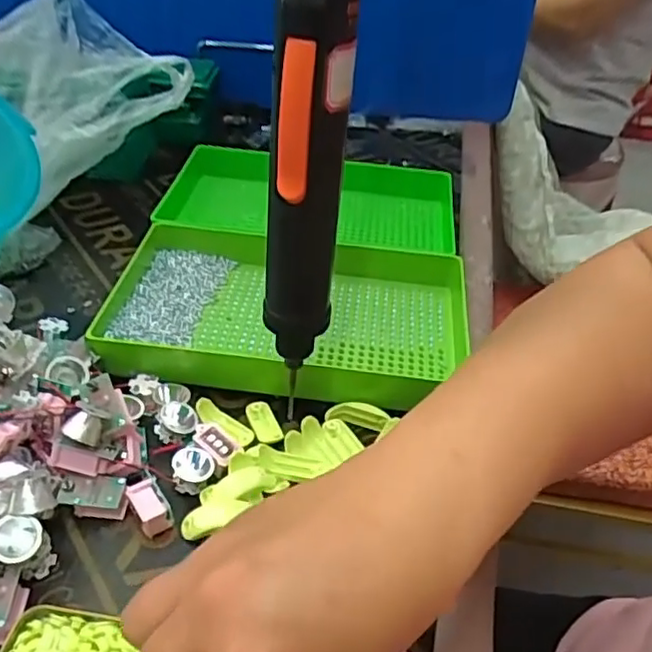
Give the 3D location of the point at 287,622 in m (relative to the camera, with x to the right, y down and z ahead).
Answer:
(-0.013, 0.097, 0.203)

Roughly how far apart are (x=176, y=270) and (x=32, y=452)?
0.19 meters

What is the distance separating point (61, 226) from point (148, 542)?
0.34m

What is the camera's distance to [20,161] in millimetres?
497

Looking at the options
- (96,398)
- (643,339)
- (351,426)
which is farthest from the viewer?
(351,426)

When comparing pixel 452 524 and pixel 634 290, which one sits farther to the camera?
pixel 634 290

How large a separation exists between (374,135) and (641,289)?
19.55 inches

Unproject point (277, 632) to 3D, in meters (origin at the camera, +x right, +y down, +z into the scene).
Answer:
(-0.016, 0.100, 0.201)

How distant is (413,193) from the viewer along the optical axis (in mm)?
634

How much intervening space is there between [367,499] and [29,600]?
0.628 ft

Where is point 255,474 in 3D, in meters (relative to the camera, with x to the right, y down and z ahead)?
(-0.040, 0.086, 0.362)

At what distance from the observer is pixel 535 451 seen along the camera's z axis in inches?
10.50

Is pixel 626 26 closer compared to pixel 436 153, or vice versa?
pixel 436 153

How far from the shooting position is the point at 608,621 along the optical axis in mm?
403

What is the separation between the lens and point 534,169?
934 mm

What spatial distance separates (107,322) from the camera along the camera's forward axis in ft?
1.45

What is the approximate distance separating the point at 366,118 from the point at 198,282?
387 millimetres

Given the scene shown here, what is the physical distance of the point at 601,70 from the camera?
3.924 feet

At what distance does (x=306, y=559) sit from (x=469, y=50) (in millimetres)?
704

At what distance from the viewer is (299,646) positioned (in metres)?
0.20

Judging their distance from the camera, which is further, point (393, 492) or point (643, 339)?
point (643, 339)

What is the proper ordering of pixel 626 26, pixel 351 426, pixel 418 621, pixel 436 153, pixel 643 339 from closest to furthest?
pixel 418 621 < pixel 643 339 < pixel 351 426 < pixel 436 153 < pixel 626 26

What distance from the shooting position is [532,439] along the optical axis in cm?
26.7
